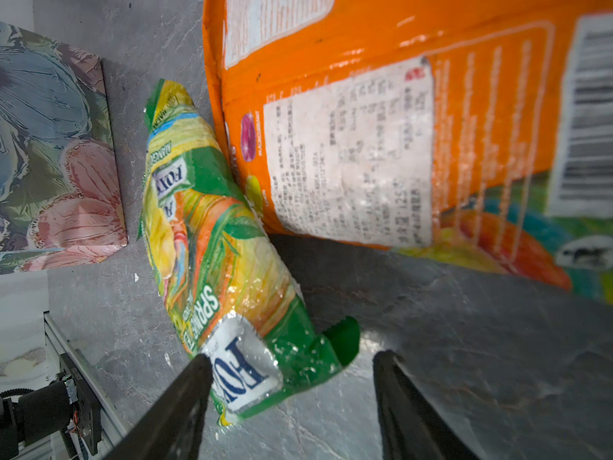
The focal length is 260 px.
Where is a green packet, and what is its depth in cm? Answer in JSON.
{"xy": [235, 304], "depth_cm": 9.9}
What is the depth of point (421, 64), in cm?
6.3
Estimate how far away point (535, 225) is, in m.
0.059
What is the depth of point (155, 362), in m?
0.244
